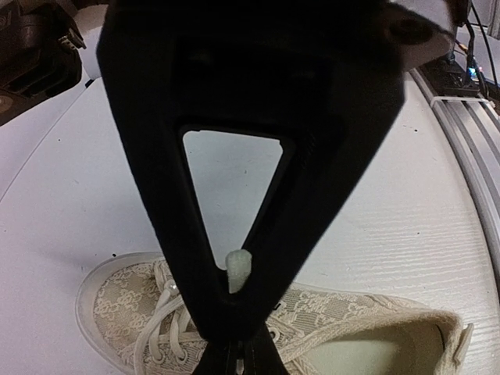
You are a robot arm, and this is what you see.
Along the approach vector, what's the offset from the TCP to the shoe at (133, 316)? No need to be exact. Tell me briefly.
The axial distance from the jaws to the shoe at (133, 316) is 0.04 m.
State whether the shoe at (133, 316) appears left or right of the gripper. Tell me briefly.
In the photo, the shoe at (133, 316) is found to the left of the gripper.
